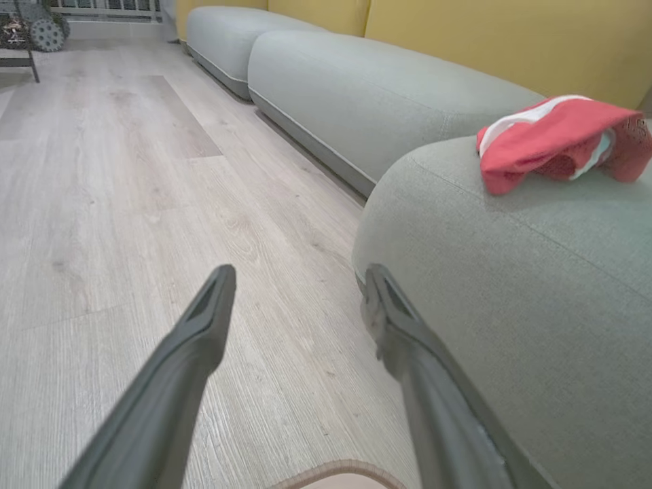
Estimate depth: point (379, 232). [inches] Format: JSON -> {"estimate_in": 21.1}
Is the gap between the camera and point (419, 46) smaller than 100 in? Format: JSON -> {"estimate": true}
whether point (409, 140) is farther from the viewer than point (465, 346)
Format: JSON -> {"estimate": true}
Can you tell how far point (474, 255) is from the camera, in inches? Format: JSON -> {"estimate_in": 16.0}
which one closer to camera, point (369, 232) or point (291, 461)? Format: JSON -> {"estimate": "point (291, 461)"}
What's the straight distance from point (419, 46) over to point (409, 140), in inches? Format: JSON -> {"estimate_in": 35.9}
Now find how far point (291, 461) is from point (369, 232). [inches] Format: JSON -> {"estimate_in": 14.0}
